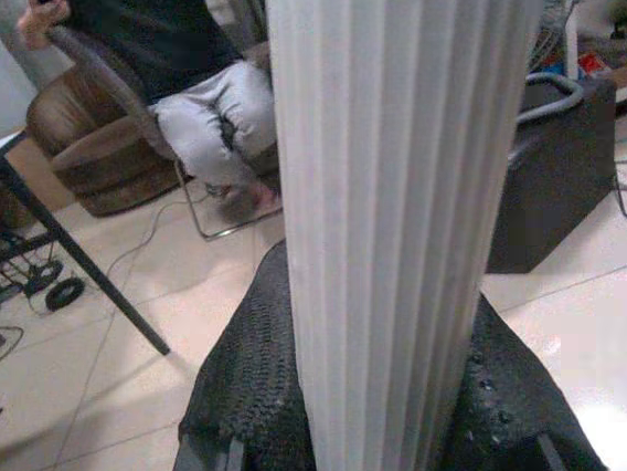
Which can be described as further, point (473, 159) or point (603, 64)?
point (603, 64)

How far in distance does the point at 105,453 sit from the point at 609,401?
3.423 feet

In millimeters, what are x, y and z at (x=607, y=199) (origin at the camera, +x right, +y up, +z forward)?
(716, 87, 1066)

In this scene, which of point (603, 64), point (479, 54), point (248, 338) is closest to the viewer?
point (479, 54)

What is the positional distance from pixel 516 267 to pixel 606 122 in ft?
1.25

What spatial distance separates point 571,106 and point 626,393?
1.818 ft

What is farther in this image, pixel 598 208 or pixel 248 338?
pixel 598 208

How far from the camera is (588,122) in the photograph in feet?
3.07

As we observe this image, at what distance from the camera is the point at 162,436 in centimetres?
100.7

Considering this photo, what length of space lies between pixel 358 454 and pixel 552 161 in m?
0.99

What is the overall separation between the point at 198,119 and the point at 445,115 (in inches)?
54.67

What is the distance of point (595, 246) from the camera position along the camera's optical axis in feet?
3.21

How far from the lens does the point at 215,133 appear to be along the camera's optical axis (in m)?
1.34

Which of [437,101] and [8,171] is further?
[8,171]

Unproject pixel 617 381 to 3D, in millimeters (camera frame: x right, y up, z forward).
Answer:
(532, -256, 771)

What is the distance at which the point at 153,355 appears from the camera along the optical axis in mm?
1231

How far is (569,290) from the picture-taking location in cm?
92.4

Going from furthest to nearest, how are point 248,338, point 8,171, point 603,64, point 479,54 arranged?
point 603,64, point 8,171, point 248,338, point 479,54

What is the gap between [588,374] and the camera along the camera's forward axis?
31.33 inches

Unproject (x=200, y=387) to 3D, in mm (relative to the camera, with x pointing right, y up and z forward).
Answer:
(-17, -22, 66)

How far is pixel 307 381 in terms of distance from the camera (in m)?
0.06

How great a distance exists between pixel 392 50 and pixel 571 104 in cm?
102.9

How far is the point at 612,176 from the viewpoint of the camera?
1.06 m
